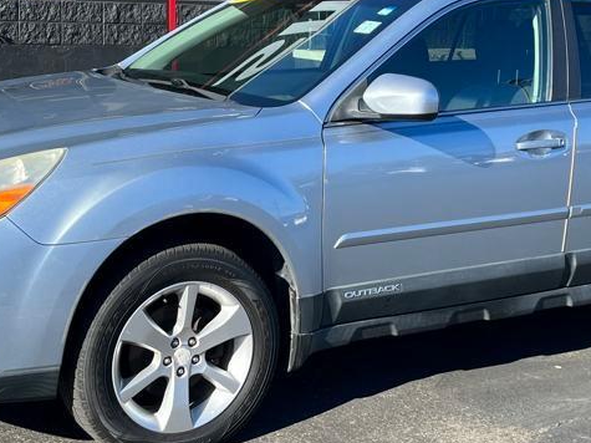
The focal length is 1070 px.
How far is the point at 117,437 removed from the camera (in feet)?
12.0

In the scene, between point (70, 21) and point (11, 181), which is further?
point (70, 21)

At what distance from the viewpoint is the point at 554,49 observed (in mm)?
4621

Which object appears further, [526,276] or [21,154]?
[526,276]

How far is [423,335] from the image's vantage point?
531 cm

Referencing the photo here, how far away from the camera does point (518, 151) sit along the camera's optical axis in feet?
14.3

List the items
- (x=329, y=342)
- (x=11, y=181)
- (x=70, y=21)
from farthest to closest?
(x=70, y=21), (x=329, y=342), (x=11, y=181)

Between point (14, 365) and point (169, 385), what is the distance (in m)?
0.55

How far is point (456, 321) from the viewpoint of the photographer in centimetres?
442

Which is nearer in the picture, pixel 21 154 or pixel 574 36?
pixel 21 154

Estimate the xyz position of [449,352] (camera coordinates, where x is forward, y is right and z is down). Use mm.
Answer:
(5063, 731, 620)

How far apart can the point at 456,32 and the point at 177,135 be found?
1363 millimetres

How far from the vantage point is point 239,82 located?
4.23m

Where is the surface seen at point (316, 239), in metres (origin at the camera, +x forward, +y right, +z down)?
(3.92, 0.08, 0.07)

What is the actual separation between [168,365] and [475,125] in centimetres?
158

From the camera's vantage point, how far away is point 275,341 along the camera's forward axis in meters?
3.93

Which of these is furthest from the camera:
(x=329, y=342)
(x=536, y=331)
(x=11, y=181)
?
(x=536, y=331)

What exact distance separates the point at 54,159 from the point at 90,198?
0.59 feet

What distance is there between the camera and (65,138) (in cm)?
362

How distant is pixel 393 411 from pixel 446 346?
0.92 meters

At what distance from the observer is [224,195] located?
3687 mm

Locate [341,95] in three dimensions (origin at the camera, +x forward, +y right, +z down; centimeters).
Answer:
(402, 18, -48)

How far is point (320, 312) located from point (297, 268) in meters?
0.22
